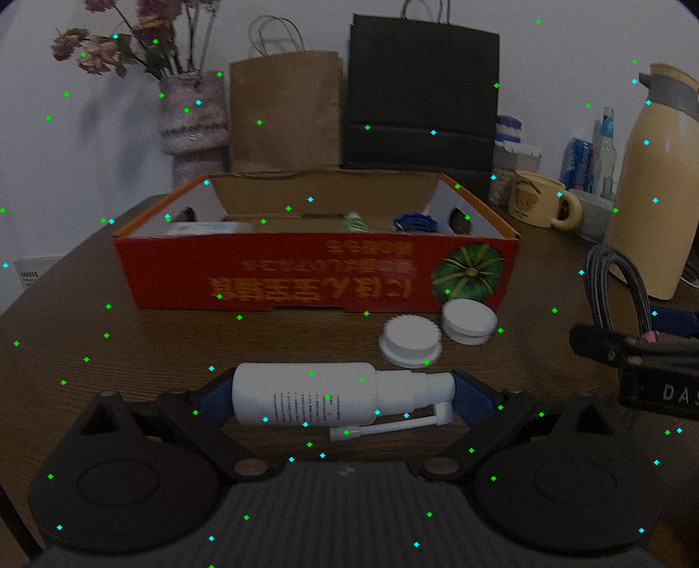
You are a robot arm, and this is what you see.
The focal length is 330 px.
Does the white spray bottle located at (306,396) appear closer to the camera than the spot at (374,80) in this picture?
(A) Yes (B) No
A

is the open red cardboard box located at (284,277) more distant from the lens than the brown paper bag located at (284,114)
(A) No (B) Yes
A

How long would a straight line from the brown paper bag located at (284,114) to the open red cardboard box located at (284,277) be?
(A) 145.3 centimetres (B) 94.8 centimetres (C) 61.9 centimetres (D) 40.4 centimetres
D

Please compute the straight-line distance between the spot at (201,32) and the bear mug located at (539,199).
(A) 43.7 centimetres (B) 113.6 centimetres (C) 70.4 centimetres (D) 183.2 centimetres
C

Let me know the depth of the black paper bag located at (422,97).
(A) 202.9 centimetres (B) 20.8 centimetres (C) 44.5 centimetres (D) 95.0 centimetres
C

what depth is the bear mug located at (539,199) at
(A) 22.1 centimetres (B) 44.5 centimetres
B

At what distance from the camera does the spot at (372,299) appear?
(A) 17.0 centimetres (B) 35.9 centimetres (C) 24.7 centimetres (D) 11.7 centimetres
C

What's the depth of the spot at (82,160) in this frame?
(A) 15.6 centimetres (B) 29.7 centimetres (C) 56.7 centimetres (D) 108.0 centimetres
C

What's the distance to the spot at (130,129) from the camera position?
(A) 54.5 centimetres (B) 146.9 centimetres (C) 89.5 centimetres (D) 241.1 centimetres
A

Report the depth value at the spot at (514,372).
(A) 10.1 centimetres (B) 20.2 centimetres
B

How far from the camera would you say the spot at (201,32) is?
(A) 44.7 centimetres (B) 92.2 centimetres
A

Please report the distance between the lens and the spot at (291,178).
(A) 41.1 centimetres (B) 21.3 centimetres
A

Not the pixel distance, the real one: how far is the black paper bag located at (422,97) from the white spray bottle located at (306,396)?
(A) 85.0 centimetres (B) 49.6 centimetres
B

